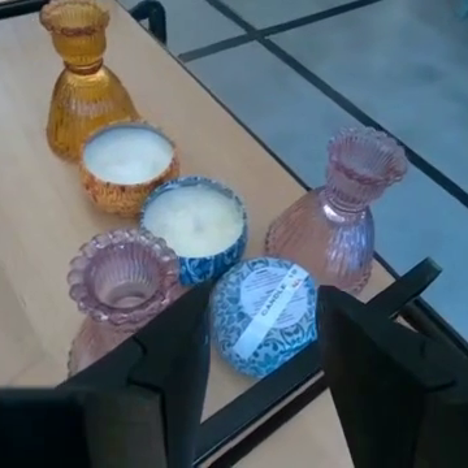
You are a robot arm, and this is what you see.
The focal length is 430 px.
Operator: What's the camera depth reading for the blue patterned tin at column 264, row 294?
Robot: 0.211 meters
Operator: Width across the blue patterned tin at column 264, row 294, please.
Robot: 0.059 meters
